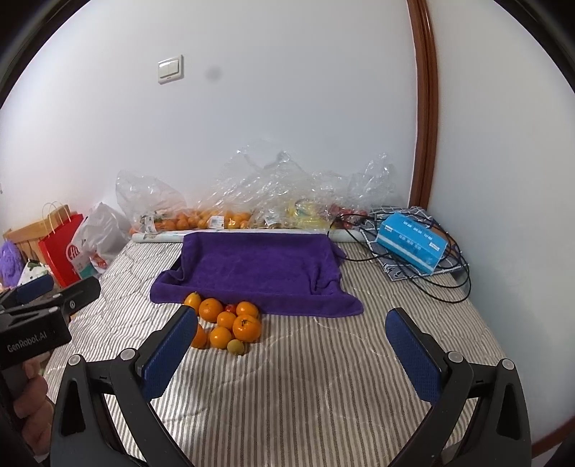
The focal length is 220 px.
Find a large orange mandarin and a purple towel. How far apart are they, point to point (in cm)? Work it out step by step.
Large orange mandarin: pixel (246, 326), depth ≈ 30.1 cm
Purple towel: pixel (284, 273), depth ≈ 45.0 cm
Gap across the image ≈ 7.9 cm
Depth gap = 45.0 - 30.1 = 14.9 cm
Straight-line distance = √(gap across the image² + depth gap²) = √(7.9² + 14.9²) = 16.9 cm
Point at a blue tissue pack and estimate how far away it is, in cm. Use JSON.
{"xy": [406, 237], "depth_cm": 43.0}
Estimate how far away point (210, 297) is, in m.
0.36
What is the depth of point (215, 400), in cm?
22.8
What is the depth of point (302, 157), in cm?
62.0
